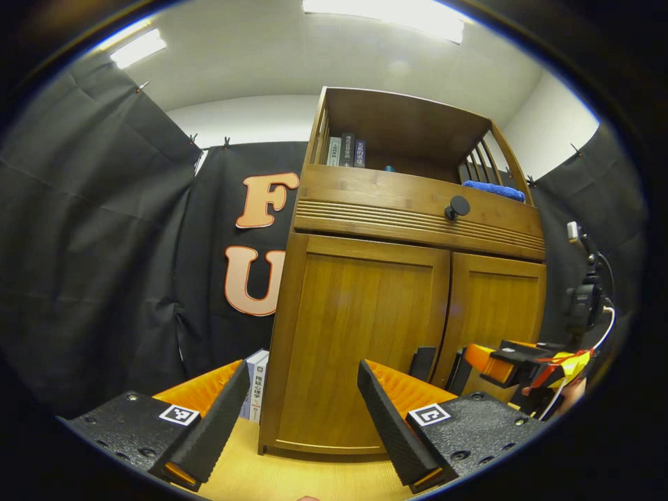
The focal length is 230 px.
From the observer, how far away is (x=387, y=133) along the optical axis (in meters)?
0.653

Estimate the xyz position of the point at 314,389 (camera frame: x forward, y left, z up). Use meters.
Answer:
(0.289, 0.024, -0.250)

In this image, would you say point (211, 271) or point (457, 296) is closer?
point (457, 296)

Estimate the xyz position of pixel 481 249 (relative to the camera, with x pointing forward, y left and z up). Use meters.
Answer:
(0.332, -0.262, 0.003)

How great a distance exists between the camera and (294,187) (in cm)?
87.8

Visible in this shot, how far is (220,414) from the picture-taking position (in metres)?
0.068

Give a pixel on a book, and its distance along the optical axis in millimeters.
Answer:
(255,383), 420 millimeters

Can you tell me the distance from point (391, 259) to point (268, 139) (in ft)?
3.545

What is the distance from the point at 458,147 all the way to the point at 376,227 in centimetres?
62.7

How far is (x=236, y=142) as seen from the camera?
40.60 inches

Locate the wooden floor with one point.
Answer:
(293, 481)

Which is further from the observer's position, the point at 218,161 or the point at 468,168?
the point at 218,161

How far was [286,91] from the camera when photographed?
5.260 feet

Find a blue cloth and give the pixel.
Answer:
[492,188]

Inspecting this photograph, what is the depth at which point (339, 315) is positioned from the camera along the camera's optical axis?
313mm

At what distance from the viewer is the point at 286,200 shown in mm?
868

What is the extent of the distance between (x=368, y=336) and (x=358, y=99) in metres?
0.693

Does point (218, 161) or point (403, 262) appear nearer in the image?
point (403, 262)

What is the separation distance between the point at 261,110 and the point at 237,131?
33.2cm

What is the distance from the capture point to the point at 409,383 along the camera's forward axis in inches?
4.03

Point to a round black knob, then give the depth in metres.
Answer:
(458, 207), 0.306 metres
